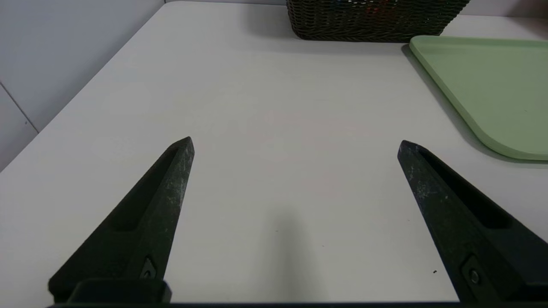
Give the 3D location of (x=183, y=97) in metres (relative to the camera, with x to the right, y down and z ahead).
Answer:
(-0.102, -0.066, 0.312)

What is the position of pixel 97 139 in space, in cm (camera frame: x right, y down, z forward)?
(-16.5, -1.5, 25.7)

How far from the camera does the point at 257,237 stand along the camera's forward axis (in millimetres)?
191

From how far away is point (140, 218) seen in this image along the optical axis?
0.249 ft

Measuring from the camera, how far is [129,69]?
0.35 m

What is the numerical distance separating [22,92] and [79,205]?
0.14 meters

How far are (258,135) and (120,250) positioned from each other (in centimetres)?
20.7

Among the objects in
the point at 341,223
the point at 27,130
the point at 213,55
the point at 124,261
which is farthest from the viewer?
the point at 213,55

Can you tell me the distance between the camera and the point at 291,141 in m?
0.26

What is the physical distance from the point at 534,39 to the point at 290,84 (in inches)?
18.51

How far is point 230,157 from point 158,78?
0.17 meters

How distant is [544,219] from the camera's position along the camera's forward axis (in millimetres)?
209

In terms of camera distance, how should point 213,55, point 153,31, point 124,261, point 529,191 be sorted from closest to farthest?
1. point 124,261
2. point 529,191
3. point 213,55
4. point 153,31

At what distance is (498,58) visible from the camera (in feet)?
1.34

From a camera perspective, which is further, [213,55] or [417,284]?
[213,55]

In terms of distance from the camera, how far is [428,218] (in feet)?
0.32

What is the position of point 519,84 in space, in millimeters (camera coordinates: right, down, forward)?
(320, -94, 355)

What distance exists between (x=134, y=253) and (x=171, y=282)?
11.9cm

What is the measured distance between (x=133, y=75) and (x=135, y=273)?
0.34 m

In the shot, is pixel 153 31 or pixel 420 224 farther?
pixel 153 31

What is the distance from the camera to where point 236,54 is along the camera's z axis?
1.290ft

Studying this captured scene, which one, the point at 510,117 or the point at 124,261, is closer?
the point at 124,261

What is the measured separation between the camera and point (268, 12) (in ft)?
1.74
